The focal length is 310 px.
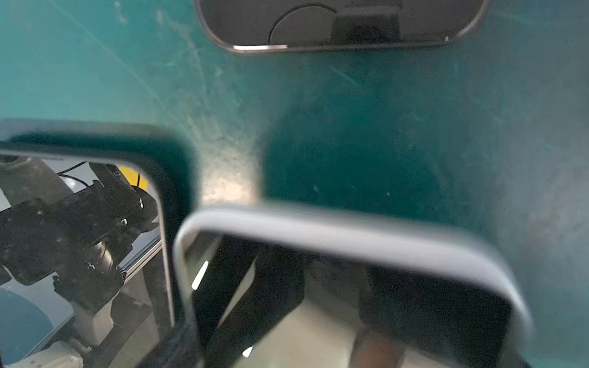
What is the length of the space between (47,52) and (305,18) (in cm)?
8.0

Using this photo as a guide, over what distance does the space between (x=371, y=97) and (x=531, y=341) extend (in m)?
0.087

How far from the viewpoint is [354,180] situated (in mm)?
90

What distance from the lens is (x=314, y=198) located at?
0.095 m

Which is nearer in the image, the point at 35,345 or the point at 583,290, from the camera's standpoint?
the point at 583,290

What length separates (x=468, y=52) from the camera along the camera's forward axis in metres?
0.072

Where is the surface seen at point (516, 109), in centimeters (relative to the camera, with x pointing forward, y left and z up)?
(7.4, -5.8, 1.8)

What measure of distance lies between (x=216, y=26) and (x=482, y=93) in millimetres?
72

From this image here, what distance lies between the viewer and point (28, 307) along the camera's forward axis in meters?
0.128

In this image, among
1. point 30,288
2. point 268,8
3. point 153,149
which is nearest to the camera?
point 268,8

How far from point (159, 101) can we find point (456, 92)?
0.277 ft

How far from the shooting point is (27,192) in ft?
0.357

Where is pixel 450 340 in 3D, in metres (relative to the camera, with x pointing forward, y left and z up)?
(0.092, -0.046, -0.042)

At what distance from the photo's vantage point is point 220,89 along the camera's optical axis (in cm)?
8.9

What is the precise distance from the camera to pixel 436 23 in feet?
0.223

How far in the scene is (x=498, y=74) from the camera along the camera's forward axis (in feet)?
0.236

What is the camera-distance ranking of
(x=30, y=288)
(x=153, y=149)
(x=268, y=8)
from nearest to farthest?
(x=268, y=8) → (x=153, y=149) → (x=30, y=288)

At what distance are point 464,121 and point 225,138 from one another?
68 millimetres

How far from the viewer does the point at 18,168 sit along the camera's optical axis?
106 mm

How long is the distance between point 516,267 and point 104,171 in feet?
0.412

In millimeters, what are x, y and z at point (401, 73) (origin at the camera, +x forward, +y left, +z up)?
(77, -29, 27)

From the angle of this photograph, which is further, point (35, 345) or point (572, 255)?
point (35, 345)

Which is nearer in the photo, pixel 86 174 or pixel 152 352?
pixel 152 352
